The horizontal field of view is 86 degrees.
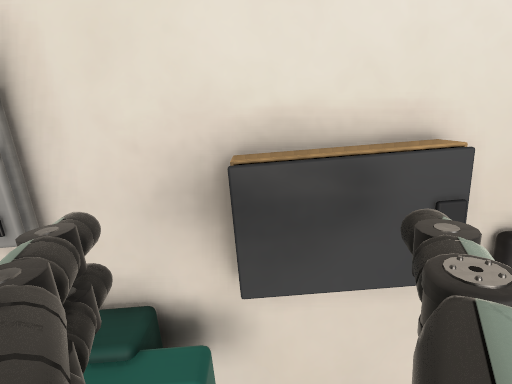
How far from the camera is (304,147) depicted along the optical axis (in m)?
0.241

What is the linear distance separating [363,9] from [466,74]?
102 mm

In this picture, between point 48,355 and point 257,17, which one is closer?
point 48,355

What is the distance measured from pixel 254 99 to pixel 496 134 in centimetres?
21.3

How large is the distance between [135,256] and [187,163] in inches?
4.13

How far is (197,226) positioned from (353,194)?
0.461 ft

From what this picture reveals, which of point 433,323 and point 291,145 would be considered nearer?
point 433,323

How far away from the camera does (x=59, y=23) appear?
213 mm

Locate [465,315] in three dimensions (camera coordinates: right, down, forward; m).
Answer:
(0.052, 0.031, 0.069)

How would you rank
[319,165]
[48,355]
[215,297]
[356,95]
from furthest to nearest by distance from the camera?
1. [215,297]
2. [356,95]
3. [319,165]
4. [48,355]

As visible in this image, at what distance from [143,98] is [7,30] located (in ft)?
0.365

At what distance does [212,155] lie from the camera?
0.241 meters

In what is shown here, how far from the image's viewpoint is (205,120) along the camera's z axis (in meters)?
0.234

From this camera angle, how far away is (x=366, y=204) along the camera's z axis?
0.212m

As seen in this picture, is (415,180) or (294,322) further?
(294,322)

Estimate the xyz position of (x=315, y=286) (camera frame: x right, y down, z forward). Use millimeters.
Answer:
(49, 78, 230)

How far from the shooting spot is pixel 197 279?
0.272m

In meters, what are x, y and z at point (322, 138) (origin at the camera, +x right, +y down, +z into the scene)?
(0.058, -0.046, 0.239)

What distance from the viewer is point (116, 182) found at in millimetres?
246

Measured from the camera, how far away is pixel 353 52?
223 millimetres

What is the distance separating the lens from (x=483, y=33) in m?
0.221

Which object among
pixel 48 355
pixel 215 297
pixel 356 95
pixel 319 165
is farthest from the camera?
pixel 215 297

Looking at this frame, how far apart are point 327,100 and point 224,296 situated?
0.208 metres
